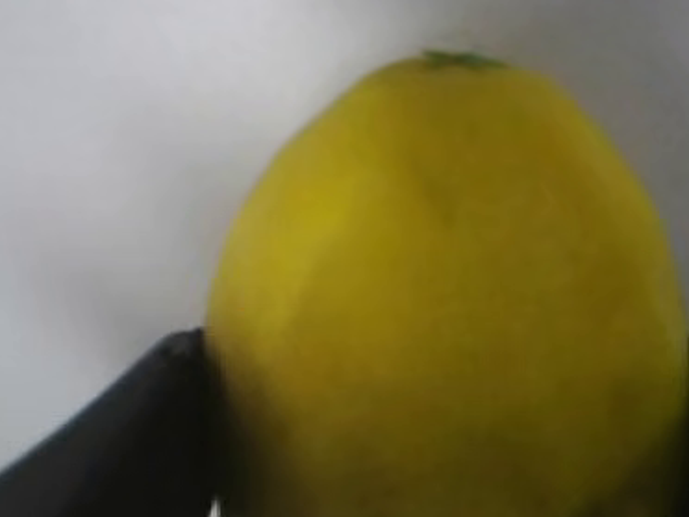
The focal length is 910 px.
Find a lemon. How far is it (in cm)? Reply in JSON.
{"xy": [449, 351], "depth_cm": 9.1}
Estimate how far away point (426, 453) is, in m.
0.091
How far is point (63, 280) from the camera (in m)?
0.133
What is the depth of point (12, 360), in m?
0.135
